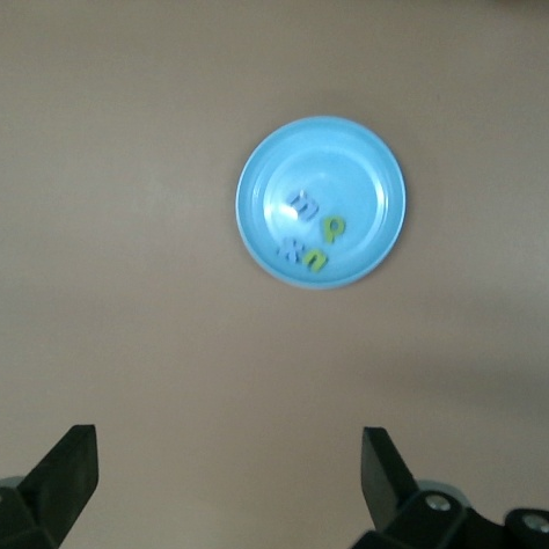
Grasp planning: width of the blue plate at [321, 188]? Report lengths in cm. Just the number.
19.8

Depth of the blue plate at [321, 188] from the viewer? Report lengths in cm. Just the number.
54.3

